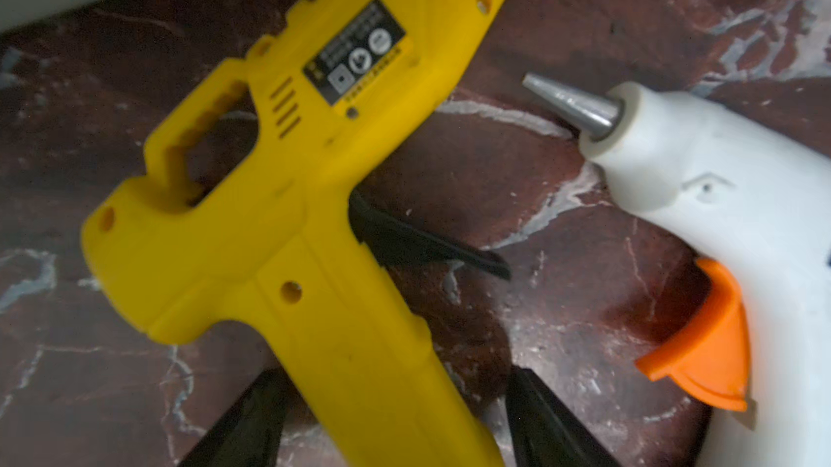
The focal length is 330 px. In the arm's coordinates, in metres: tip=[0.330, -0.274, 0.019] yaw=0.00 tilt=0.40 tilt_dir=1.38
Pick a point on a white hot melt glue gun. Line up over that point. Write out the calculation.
White hot melt glue gun: at (762, 203)
Spot straight below the gripper: (396, 381)
Gap right in the image ≈ 0.083 m
Gap up in the image ≈ 0.050 m
Image right, in the arm's axes = (cos(yaw), sin(yaw)) = (cos(0.00), sin(0.00)) = (1.000, 0.000)
Image up, in the arm's axes = (-sin(yaw), cos(yaw)) = (0.000, 1.000)
Move = gap right · image right + gap up · image up = 0.083 · (1.000, 0.000) + 0.050 · (0.000, 1.000) = (0.083, 0.050) m
Target = tip + move = (0.330, -0.274) + (0.083, 0.050) = (0.413, -0.224) m
Length of the move = √(0.083² + 0.050²) = 0.097 m
Lined up to begin with (within 0.02 m)? 0.097 ≥ 0.02, so no
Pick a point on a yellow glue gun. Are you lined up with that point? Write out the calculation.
Yellow glue gun: at (256, 255)
Spot straight below the gripper: (396, 381)
Gap right in the image ≈ -0.030 m
Gap up in the image ≈ 0.041 m
Image right, in the arm's axes = (cos(yaw), sin(yaw)) = (cos(0.00), sin(0.00)) = (1.000, 0.000)
Image up, in the arm's axes = (-sin(yaw), cos(yaw)) = (0.000, 1.000)
Move = gap right · image right + gap up · image up = -0.030 · (1.000, 0.000) + 0.041 · (0.000, 1.000) = (-0.030, 0.041) m
Target = tip + move = (0.330, -0.274) + (-0.030, 0.041) = (0.300, -0.233) m
Length of the move = √((-0.030)² + 0.041²) = 0.051 m
Lined up (within 0.02 m)? 0.051 ≥ 0.02, so no
